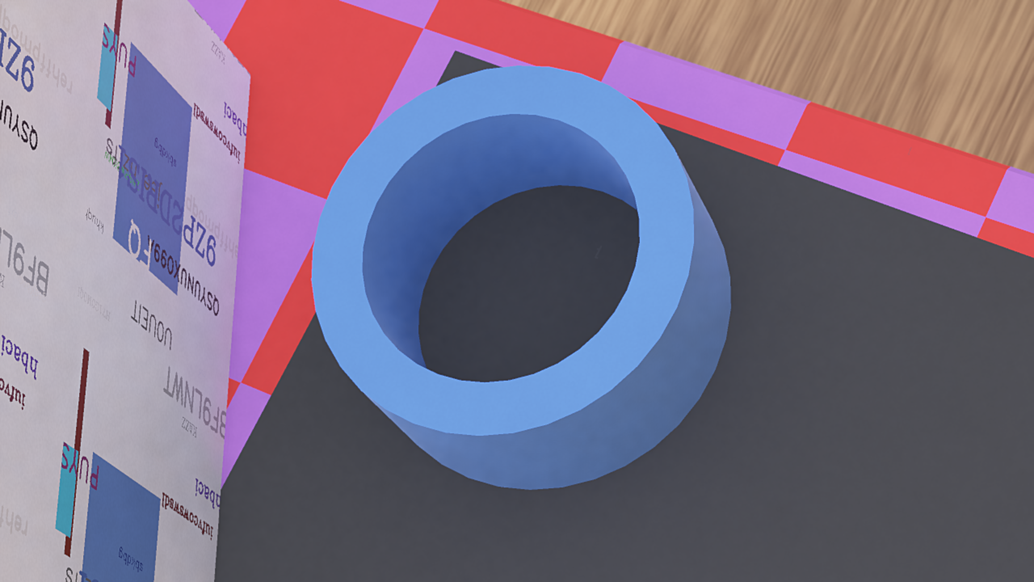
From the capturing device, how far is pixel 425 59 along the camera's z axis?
724 mm

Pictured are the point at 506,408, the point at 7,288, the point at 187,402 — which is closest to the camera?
the point at 7,288

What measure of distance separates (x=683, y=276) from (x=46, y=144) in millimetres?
163

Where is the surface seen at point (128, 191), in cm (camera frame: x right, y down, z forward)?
(-10.3, -2.6, 64.5)

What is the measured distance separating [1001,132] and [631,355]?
38.02 inches

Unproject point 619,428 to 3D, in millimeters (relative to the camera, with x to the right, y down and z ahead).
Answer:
(27, 36, 638)

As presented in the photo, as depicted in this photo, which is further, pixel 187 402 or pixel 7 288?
pixel 187 402

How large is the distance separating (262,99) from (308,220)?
4.4 cm

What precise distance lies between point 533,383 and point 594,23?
1.04 meters

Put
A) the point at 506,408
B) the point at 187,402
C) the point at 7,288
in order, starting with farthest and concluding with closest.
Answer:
the point at 187,402 > the point at 506,408 > the point at 7,288

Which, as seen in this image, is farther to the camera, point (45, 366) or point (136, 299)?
point (136, 299)

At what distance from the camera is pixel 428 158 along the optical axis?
0.66 metres

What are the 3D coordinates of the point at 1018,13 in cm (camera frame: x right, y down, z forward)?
(32.1, -17.8, 156.2)

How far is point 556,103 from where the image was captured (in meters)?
0.65

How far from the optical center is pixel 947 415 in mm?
639

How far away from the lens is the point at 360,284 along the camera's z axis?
647 mm

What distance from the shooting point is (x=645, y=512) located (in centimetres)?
65.3

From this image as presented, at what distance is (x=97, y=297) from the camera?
24.48 inches

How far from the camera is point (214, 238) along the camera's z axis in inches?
27.55

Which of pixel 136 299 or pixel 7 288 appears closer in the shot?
pixel 7 288

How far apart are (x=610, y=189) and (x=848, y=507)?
0.376 feet

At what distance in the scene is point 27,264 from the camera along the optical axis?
58.6 cm

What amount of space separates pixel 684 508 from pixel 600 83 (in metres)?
0.12
